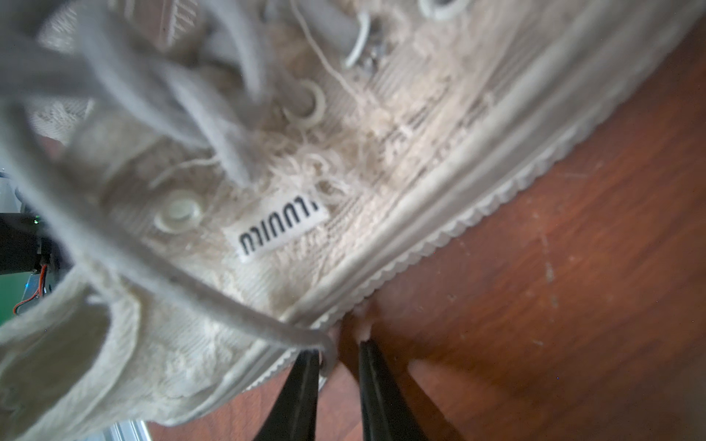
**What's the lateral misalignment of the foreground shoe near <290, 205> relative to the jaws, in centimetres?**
left 1.5cm

